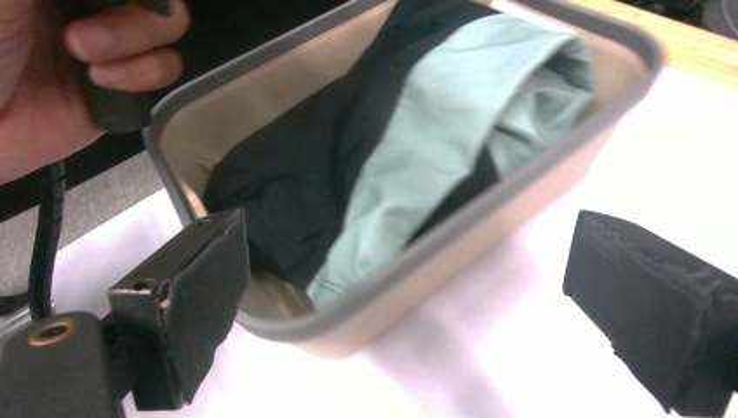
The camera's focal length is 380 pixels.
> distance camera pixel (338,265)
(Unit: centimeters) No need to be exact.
Roughly 19 centimeters.
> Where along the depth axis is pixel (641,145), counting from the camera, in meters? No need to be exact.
Roughly 0.28 meters.
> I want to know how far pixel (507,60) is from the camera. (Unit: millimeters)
Roughly 198 millimeters.
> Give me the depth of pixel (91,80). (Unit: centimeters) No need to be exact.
Roughly 15 centimeters.
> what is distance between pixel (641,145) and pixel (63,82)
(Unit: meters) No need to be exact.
Roughly 0.35 meters.
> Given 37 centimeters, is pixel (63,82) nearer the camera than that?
Yep.
